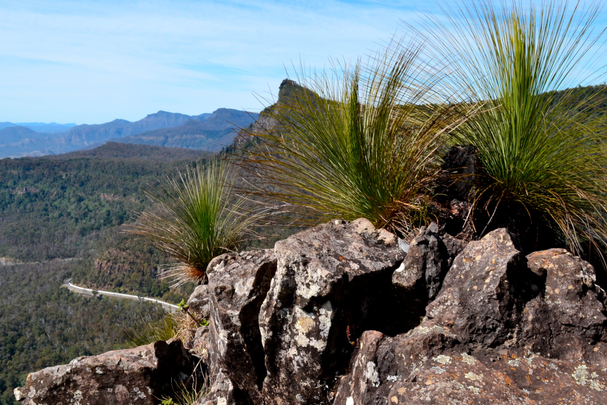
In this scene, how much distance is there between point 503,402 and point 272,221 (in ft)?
9.08

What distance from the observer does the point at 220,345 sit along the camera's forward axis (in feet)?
12.5

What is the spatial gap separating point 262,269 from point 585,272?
2.08 m

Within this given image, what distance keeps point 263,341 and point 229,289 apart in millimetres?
513

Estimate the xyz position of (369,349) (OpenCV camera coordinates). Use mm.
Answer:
(387, 880, 3095)

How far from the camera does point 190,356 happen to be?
4894 mm

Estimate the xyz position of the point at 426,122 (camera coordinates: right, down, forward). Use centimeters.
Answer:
(99, -66, 415)

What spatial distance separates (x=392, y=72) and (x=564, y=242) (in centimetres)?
195

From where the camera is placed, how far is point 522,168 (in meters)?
3.93

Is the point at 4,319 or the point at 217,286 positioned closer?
the point at 217,286

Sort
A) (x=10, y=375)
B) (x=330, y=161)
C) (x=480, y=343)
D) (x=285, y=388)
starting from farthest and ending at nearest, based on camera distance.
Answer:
(x=10, y=375) → (x=330, y=161) → (x=285, y=388) → (x=480, y=343)

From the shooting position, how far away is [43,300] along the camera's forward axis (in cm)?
6330

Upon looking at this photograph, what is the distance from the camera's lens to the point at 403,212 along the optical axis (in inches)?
161

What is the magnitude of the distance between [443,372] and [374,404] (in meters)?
0.49

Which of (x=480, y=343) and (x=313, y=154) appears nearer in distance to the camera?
(x=480, y=343)

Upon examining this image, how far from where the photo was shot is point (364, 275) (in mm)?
3398

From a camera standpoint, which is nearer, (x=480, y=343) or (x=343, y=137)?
(x=480, y=343)

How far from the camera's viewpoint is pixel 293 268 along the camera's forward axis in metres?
3.42

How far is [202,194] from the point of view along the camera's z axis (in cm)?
633

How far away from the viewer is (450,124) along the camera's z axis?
401 cm

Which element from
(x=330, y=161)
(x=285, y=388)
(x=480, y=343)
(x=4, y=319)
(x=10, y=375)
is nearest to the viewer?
(x=480, y=343)

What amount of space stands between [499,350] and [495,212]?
4.18ft

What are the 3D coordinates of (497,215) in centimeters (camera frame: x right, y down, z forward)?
(149, 9, 404)
